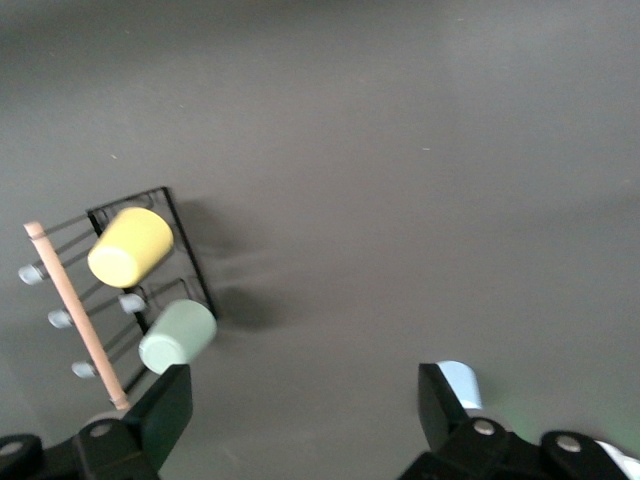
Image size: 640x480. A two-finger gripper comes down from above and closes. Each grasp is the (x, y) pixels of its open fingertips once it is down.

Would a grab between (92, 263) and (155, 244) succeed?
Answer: Yes

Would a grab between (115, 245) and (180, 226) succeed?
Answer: No

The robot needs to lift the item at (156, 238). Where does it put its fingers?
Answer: [[104, 226], [141, 288]]

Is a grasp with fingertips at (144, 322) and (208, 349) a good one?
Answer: Yes

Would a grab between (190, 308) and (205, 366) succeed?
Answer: No

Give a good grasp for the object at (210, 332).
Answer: [[161, 307], [187, 361]]

